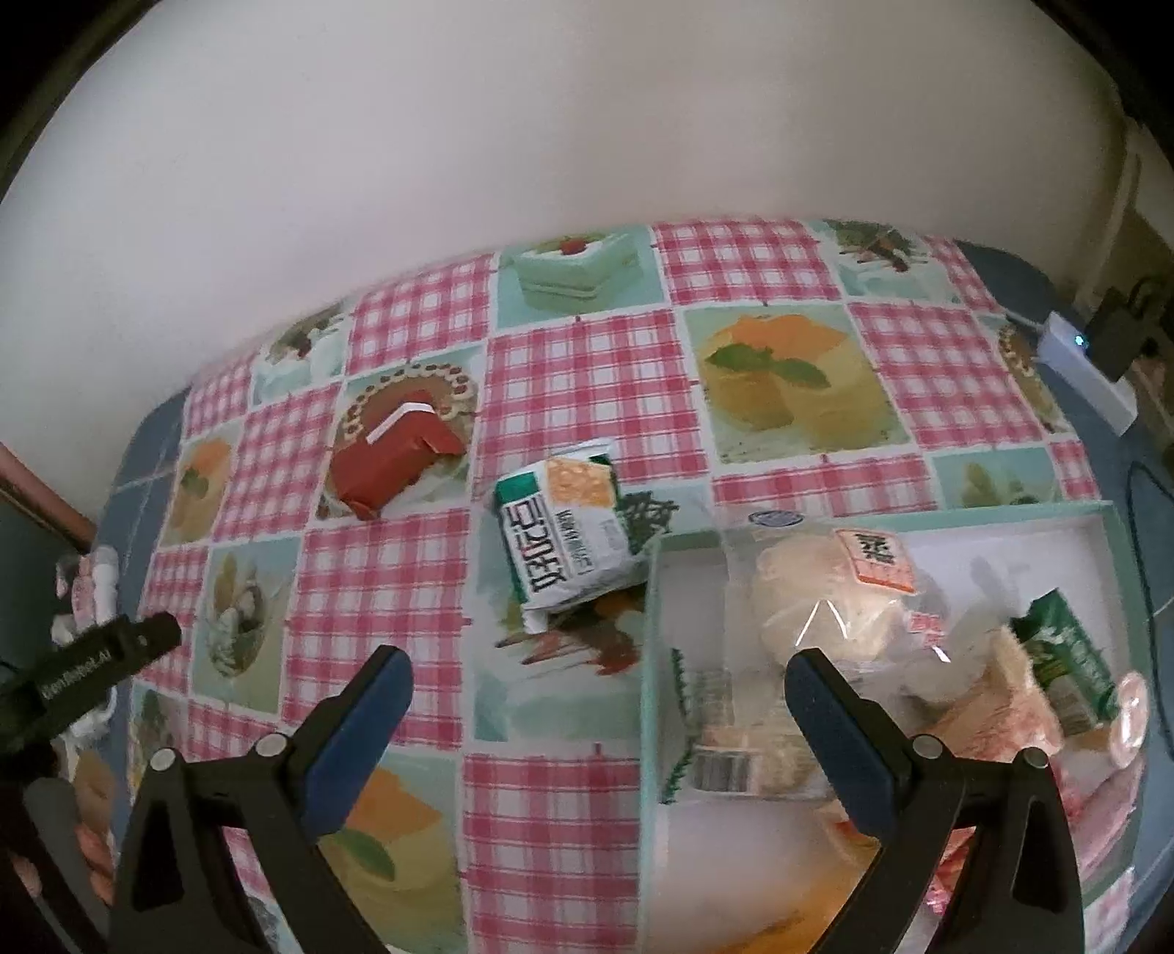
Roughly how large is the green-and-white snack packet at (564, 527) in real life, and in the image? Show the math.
Real span: about 6.6 cm
Edges: (544, 460), (586, 600)
Span in the image = sqrt((586 - 544)^2 + (600 - 460)^2) = 146 px
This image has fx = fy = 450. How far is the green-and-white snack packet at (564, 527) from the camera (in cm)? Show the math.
Depth = focal length * real span / span in the image = 450 * 6.6 / 146 = 20.3 cm
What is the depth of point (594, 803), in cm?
16.0
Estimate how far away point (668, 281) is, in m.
0.27
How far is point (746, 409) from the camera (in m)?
0.23
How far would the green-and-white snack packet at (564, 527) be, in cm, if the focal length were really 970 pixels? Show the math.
Depth = focal length * real span / span in the image = 970 * 6.6 / 146 = 43.8 cm
